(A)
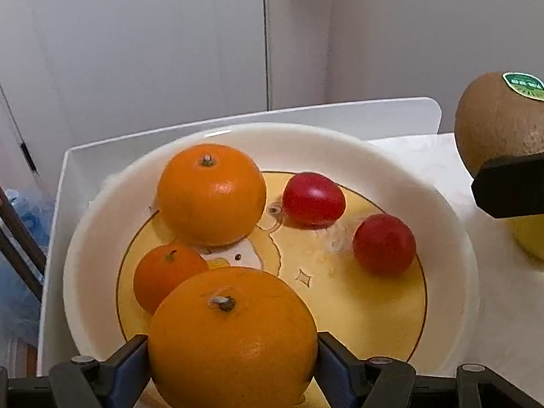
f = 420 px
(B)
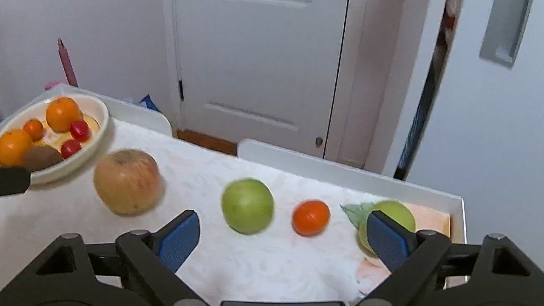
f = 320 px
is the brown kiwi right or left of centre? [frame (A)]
Right
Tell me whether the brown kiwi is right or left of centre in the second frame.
Left
